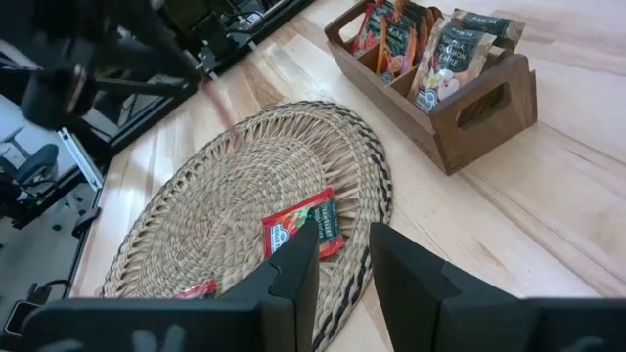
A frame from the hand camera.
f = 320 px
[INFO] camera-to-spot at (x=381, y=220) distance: 0.246 meters
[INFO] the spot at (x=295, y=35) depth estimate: 0.605 meters
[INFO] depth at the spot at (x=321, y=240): 0.254 meters
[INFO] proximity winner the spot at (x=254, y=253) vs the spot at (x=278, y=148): the spot at (x=254, y=253)
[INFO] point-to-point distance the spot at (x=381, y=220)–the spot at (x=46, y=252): 3.314 meters
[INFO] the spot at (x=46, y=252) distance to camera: 2.596 meters
